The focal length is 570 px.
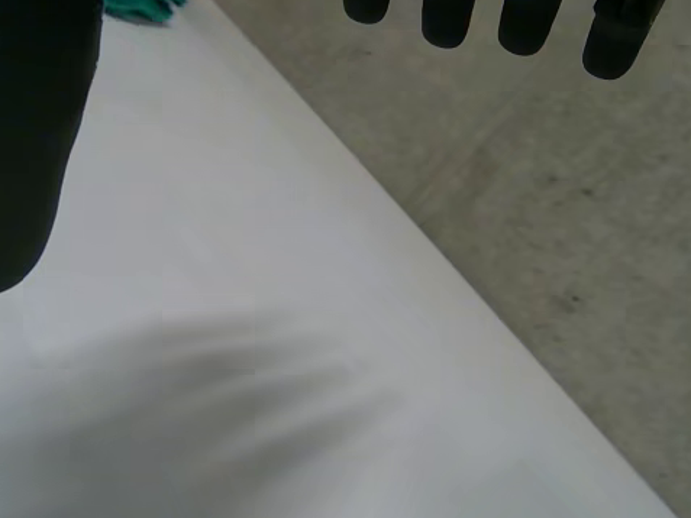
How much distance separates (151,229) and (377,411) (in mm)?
166

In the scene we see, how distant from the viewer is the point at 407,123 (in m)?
0.729

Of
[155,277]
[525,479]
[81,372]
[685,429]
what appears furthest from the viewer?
[685,429]

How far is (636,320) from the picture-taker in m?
0.603

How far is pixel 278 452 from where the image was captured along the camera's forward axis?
0.261 metres

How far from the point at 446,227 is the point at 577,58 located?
0.787 ft

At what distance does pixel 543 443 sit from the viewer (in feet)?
1.556

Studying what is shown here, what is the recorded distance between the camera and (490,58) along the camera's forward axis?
2.216 ft

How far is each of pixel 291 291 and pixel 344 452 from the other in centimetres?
11.5

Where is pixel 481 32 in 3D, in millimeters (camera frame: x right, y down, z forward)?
(163, -272, 679)

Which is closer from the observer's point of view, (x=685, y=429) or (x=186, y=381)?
(x=186, y=381)

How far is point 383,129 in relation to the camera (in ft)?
2.449

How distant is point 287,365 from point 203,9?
650mm

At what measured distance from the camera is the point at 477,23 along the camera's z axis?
679 millimetres

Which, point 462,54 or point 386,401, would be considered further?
point 462,54

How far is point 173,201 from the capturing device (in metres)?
0.351

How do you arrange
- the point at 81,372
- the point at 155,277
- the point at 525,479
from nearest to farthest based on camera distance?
the point at 81,372 < the point at 155,277 < the point at 525,479

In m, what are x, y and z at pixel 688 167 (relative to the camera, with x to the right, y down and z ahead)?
(0.350, -0.094, 0.577)

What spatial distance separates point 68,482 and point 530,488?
31.7cm

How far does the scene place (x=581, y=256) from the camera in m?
0.629

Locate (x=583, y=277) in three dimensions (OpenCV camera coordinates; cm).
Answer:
(26.2, 2.0, 62.9)

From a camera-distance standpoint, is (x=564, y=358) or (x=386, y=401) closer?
(x=386, y=401)

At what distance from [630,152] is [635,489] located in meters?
0.342
